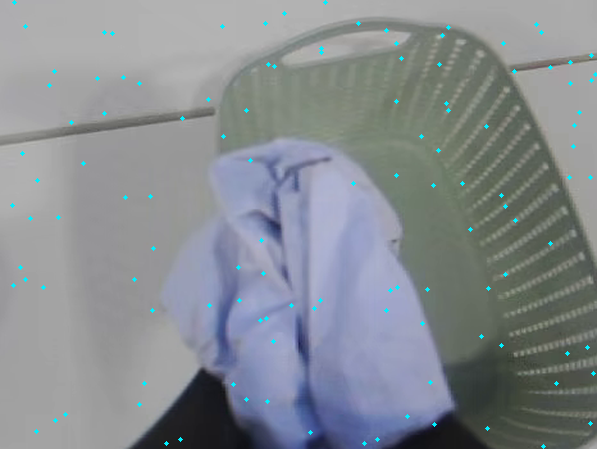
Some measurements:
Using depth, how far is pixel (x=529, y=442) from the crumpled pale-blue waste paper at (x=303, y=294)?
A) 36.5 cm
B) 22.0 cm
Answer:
B
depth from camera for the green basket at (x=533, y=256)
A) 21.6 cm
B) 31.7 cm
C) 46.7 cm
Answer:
B
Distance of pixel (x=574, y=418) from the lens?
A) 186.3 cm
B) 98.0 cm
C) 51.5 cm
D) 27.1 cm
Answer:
D
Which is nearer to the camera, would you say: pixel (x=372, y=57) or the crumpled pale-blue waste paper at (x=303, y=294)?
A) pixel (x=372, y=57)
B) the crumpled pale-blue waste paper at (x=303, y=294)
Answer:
B
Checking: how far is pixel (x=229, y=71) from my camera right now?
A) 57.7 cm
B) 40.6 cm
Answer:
B
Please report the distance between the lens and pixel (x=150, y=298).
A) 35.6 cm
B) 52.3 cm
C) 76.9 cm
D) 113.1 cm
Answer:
A
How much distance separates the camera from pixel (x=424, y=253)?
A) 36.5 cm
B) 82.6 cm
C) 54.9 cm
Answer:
A
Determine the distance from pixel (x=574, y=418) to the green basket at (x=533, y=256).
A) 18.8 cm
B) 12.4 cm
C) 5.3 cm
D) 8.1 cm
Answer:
D
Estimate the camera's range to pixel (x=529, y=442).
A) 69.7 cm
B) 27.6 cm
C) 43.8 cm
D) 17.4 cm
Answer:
B
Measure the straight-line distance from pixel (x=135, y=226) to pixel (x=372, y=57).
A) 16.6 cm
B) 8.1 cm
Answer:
A
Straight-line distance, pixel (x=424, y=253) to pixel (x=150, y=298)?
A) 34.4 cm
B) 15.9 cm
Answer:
B
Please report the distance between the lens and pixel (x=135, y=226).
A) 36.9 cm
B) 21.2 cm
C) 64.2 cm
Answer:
A
